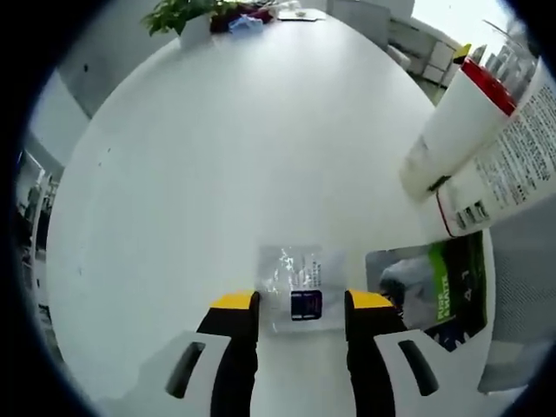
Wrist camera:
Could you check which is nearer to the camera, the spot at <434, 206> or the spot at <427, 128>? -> The spot at <427, 128>.
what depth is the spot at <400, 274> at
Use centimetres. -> 12.3 cm.
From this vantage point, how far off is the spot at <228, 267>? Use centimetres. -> 13.0 cm.
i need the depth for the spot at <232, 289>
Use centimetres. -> 12.4 cm.
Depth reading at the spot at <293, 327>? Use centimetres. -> 11.5 cm.
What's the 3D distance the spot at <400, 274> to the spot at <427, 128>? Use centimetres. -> 11.6 cm.
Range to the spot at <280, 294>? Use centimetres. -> 12.3 cm.
